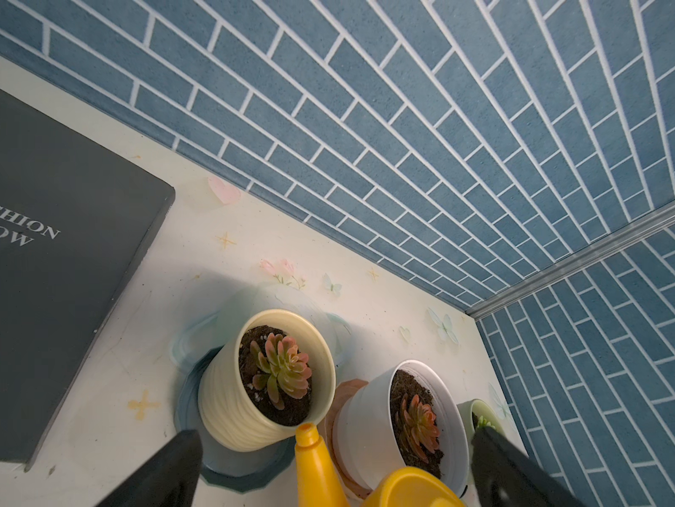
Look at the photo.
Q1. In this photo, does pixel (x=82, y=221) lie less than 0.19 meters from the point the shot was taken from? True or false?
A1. false

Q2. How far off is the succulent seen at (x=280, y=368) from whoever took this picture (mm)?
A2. 250 millimeters

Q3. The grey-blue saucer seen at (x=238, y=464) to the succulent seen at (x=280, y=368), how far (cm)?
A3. 10.9 centimeters

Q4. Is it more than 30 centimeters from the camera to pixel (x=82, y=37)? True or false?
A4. true

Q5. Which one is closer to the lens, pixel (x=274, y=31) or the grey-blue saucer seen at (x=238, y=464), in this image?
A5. the grey-blue saucer seen at (x=238, y=464)

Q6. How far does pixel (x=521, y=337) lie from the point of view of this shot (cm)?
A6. 80.0 centimeters

